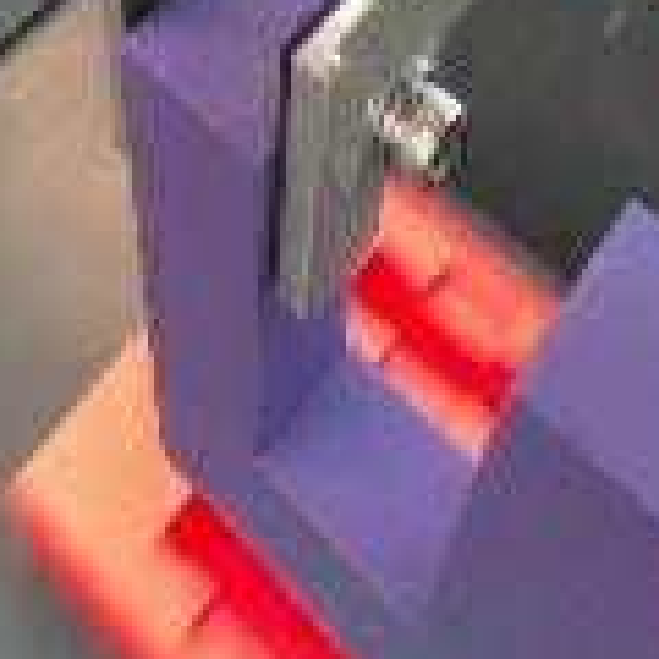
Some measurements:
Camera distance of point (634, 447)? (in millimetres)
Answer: Estimated at 106 millimetres.
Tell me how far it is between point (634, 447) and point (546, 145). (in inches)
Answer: Roughly 16.5 inches.
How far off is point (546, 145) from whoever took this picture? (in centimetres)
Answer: 50.6 centimetres.
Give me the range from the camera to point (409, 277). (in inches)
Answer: Somewhere near 17.9 inches.
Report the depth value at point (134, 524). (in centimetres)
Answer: It's 37.0 centimetres away.
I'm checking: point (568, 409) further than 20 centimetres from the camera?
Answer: no
